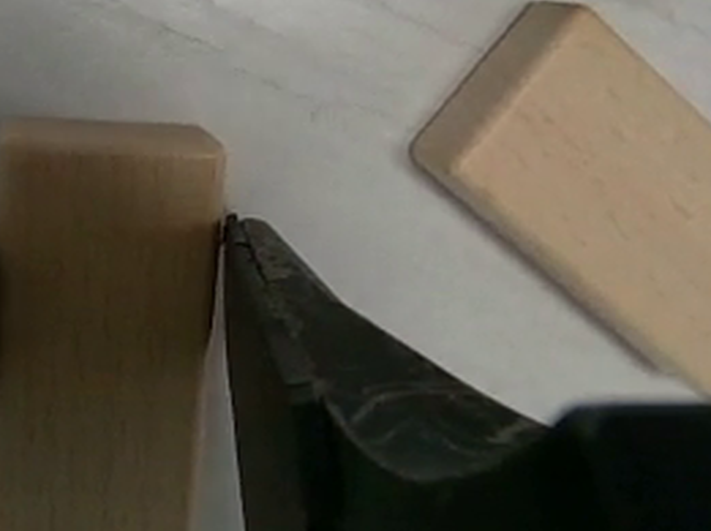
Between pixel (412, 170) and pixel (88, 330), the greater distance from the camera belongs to pixel (412, 170).
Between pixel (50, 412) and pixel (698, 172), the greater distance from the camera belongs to pixel (698, 172).
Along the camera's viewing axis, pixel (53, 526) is 146 mm out.
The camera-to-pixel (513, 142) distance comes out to 152 mm.
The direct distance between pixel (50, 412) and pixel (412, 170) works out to 64 mm.
